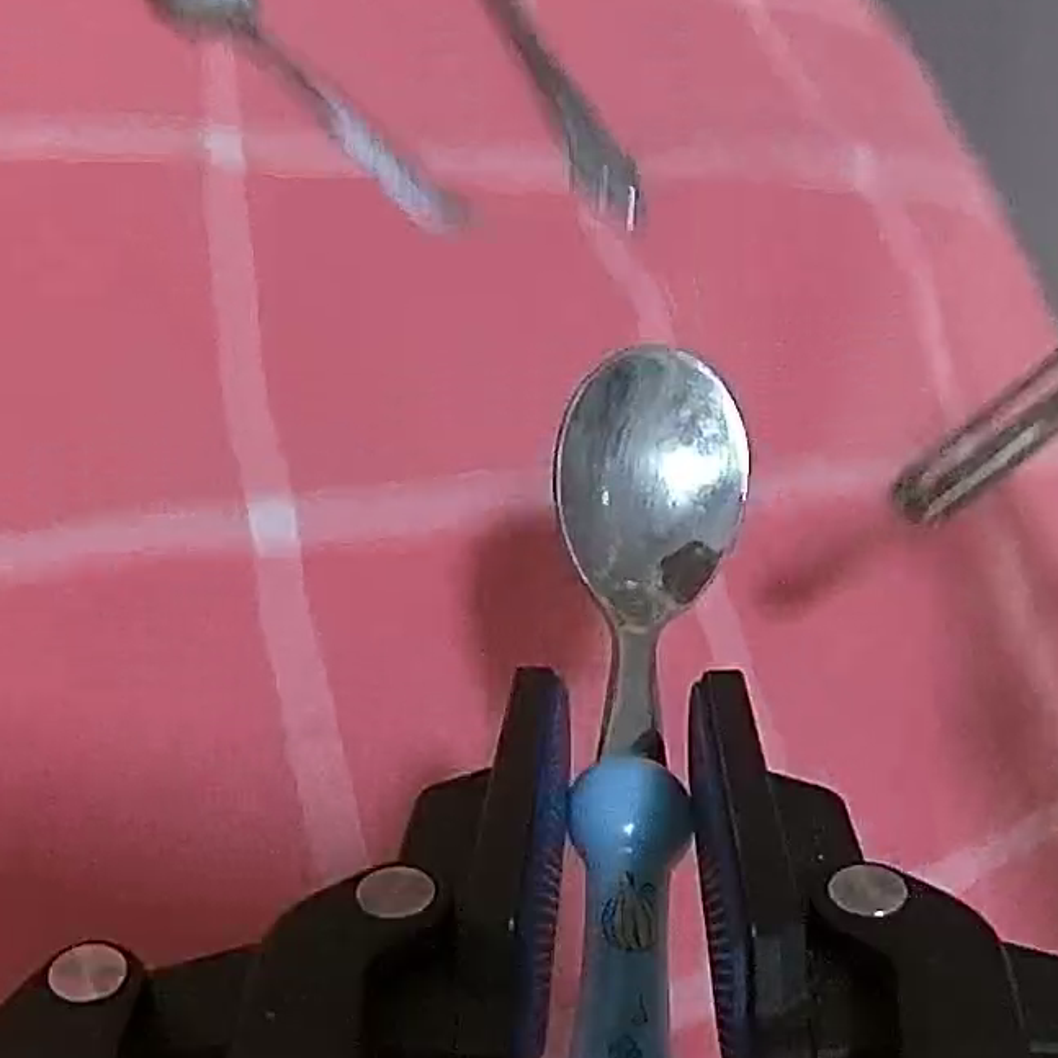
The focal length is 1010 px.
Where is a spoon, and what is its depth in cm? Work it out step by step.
Location: (654, 448)
Edge pixels: (569, 553), (726, 553)
Apparent size = 726 - 569 = 157 px
True size ≈ 2.2 cm
Distance from the camera = focal length · true size / apparent size = 1010 · 2.2 / 157 = 14.2 cm
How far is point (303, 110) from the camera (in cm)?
24.4
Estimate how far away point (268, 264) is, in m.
0.216
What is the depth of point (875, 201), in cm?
32.2
